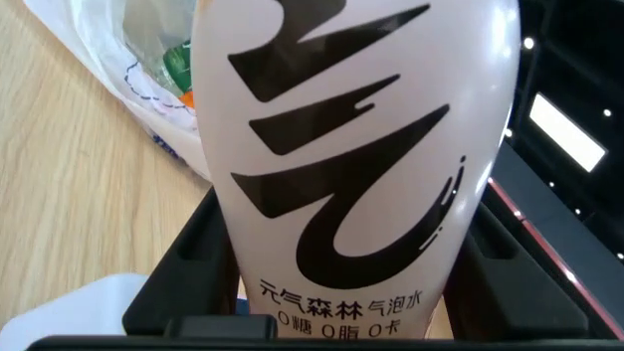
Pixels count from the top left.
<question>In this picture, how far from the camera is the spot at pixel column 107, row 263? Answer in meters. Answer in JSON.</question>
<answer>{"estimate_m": 0.189}</answer>
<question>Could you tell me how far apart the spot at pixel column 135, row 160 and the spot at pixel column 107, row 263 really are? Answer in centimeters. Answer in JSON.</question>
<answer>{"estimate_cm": 10.0}</answer>
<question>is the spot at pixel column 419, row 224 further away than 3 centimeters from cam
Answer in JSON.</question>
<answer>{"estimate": true}</answer>
